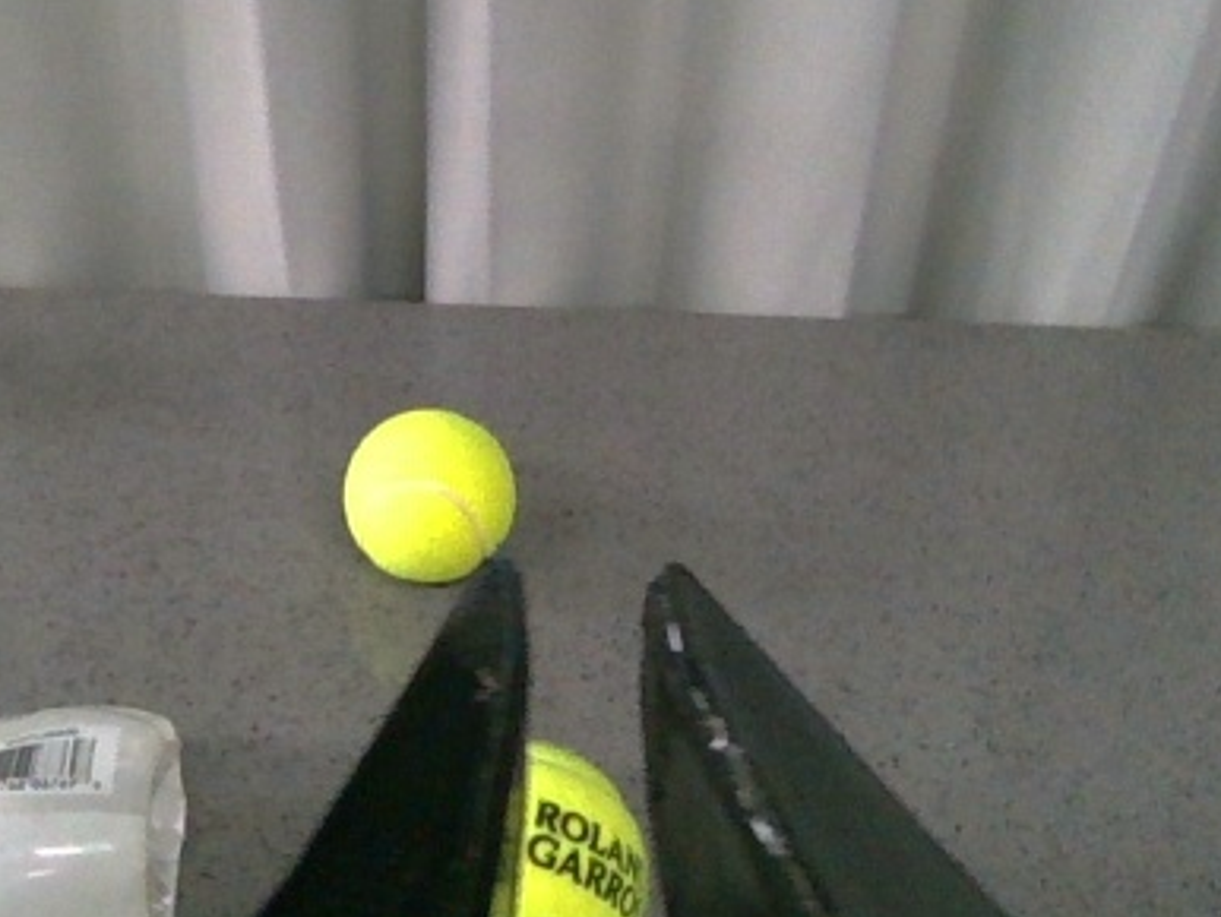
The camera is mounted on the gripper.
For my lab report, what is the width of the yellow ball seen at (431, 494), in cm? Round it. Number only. 6
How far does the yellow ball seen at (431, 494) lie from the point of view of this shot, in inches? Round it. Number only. 18
